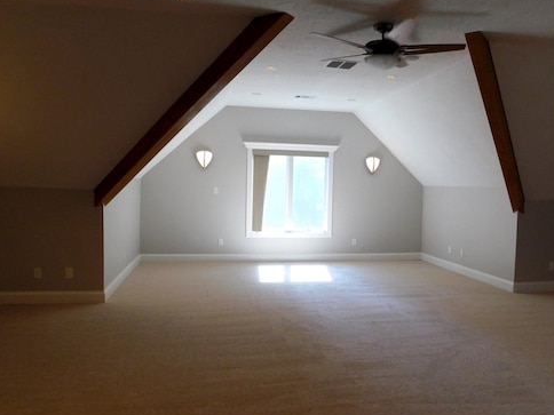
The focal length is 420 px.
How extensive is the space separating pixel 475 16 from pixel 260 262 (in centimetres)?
517

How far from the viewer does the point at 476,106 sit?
15.3 ft

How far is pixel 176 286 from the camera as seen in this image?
568 cm

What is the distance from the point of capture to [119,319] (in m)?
4.27

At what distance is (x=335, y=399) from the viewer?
103 inches

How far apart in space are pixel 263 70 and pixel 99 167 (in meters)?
2.14

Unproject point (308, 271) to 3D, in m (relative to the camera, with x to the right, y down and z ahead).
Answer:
(0.51, 1.02, 6.67)

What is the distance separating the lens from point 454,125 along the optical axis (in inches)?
208

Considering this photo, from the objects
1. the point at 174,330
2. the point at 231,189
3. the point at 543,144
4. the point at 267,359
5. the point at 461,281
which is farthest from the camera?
the point at 231,189

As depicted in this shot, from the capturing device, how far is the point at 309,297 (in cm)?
507

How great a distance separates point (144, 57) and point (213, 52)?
1.85 ft

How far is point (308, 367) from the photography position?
10.2ft

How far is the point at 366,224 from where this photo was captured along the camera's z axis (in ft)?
25.6

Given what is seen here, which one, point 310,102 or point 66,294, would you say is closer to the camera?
point 66,294

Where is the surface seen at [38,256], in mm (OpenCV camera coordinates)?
(-2592, 539, 4835)

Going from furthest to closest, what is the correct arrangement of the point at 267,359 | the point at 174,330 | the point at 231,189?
the point at 231,189, the point at 174,330, the point at 267,359

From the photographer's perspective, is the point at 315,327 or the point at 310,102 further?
the point at 310,102

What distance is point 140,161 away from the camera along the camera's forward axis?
14.7 ft

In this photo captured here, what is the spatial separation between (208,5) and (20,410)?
9.72 ft

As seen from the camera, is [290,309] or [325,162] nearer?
[290,309]

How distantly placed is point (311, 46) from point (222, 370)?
303 cm

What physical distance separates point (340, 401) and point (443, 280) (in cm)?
401

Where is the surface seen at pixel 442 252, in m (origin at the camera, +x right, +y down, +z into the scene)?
(2.90, 0.78, 7.20)
